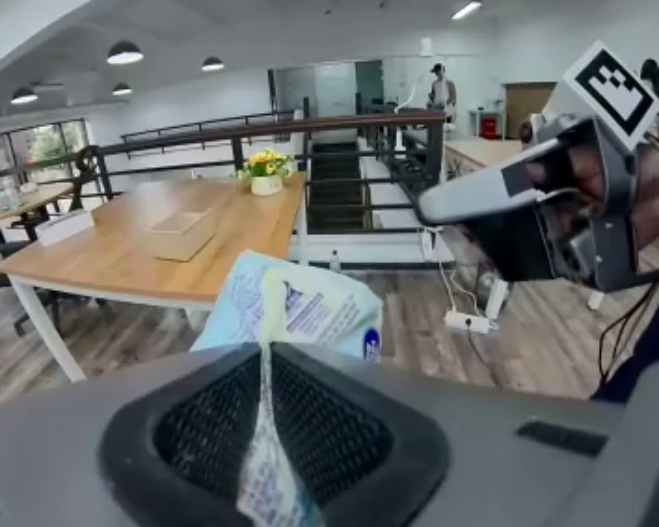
In camera coordinates, pixel (302, 32) has a depth of 4.9 m.
Between pixel (84, 36) and pixel (419, 243), the nearer to the camera turns out to be pixel (419, 243).
From the viewpoint of this photo, the small box @ (175, 235) is 0.6 m away.
Pixel (140, 36) is at a depth of 3.8 m.
The distance between the lens and pixel (211, 90) is 5.4 m.
